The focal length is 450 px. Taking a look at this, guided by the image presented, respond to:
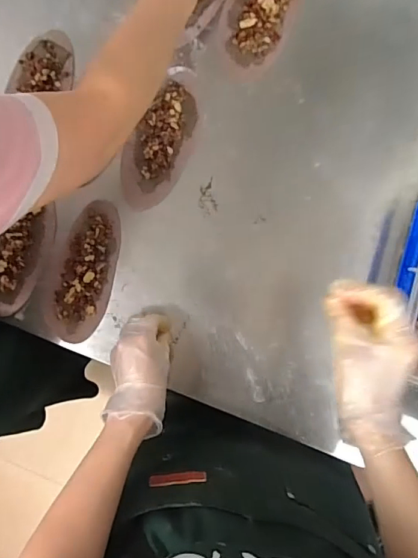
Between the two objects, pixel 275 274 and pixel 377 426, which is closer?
pixel 377 426

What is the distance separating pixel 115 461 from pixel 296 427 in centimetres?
26.3

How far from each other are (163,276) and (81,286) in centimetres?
11.3

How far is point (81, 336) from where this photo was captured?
60.2cm

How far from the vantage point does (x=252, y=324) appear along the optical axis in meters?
0.62

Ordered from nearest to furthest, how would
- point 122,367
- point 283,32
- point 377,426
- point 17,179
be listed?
1. point 17,179
2. point 377,426
3. point 122,367
4. point 283,32

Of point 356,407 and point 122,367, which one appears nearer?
point 356,407

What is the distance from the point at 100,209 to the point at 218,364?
26.3 cm

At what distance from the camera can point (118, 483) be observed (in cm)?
45.7

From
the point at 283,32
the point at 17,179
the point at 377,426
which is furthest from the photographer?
the point at 283,32

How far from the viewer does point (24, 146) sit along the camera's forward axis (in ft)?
1.05

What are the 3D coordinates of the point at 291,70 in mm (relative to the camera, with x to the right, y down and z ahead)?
(105, -274, 610)

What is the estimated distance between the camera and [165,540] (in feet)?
1.40

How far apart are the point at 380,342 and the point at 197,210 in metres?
0.30

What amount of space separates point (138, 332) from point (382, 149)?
1.312ft

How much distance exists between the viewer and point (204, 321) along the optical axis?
0.61 metres

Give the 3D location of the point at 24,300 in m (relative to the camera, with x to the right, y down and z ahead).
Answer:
(-0.258, 0.031, 0.599)

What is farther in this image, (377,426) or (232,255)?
(232,255)

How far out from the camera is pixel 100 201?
1.947 feet

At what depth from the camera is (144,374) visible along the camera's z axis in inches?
20.23

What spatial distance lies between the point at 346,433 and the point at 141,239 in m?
0.35

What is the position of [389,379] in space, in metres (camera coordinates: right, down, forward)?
(0.149, 0.085, 0.395)

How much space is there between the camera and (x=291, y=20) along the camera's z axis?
0.60 metres
